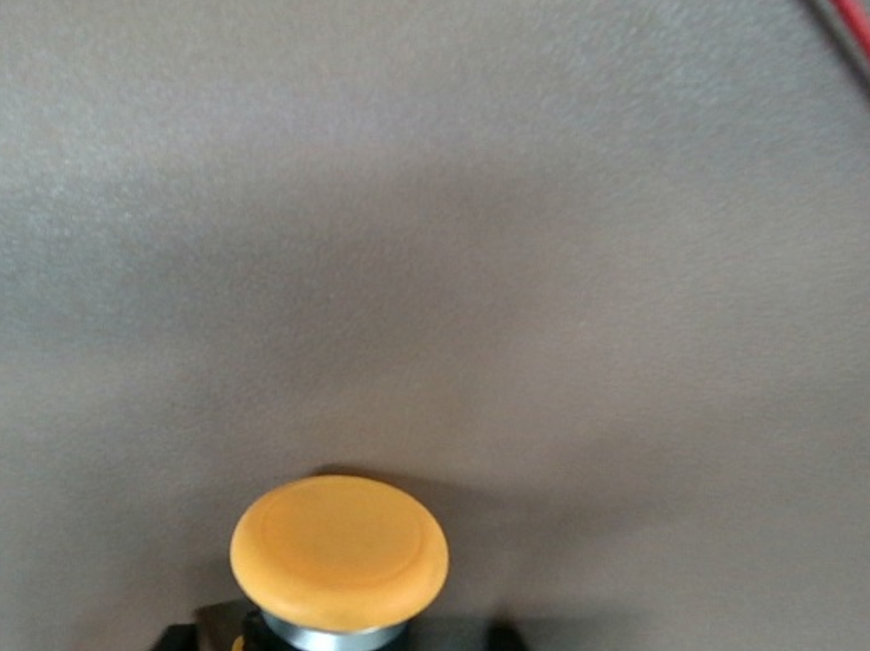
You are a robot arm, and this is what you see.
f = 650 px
i wonder if the round yellow-orange cap at 338,554 is wider than 6 cm
Write 1 for yes and 0 for no. 0
i need the depth for the round yellow-orange cap at 338,554
[cm] Answer in a sentence. The range from the camera to the round yellow-orange cap at 338,554 is 11.5 cm.
